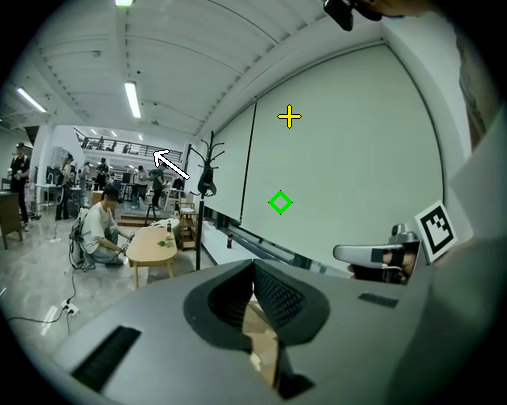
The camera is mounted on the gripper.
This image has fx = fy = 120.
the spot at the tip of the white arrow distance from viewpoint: 15 feet.
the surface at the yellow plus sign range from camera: 3 feet.
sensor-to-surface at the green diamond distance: 3 feet.
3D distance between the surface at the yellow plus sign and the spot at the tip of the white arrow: 21 feet.
